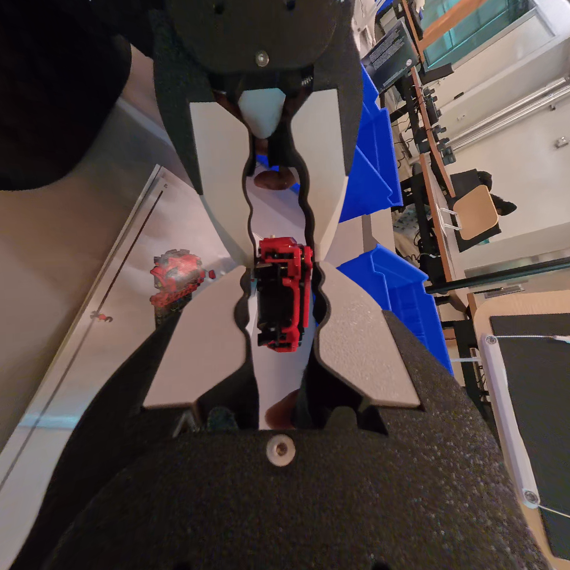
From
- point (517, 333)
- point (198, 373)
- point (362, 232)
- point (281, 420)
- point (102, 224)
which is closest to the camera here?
point (198, 373)

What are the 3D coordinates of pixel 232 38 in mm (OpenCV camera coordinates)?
(-23, -105, 102)

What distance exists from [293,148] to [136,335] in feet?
0.50

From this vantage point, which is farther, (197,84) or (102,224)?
(102,224)

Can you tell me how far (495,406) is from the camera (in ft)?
1.14

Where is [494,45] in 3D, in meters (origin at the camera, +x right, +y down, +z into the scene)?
(3.800, -4.349, 4.339)

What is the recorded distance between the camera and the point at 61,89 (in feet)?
0.48

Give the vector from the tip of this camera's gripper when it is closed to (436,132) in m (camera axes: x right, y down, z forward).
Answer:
(1.232, -1.231, 1.802)

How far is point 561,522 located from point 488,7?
7.23 metres

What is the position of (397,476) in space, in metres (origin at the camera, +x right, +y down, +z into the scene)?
(0.021, 0.037, 0.046)

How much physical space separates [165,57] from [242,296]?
0.11 metres

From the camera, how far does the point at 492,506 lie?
4.5 cm

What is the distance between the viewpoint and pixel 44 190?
0.475 feet

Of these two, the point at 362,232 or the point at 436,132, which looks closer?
the point at 362,232

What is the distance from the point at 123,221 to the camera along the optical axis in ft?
0.57

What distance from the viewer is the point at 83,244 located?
0.15 meters

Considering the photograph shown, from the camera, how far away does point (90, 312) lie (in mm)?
147

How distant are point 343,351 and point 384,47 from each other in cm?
77.9

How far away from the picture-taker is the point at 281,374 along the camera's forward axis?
253 mm

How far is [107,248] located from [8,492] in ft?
0.43

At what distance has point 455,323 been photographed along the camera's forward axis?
1460mm

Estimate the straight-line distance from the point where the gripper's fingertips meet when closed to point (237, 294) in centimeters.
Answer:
4.8

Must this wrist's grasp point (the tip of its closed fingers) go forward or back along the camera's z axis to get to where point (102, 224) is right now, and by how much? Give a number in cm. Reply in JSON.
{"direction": "forward", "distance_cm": 2.0}

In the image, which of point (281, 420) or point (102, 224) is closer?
point (102, 224)

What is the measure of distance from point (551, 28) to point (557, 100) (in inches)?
40.48

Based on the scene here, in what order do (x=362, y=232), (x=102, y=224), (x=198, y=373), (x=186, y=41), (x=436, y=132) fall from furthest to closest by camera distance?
(x=436, y=132) → (x=362, y=232) → (x=102, y=224) → (x=186, y=41) → (x=198, y=373)

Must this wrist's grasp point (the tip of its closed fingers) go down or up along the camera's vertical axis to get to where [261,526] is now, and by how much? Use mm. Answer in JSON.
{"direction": "down", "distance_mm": 50}
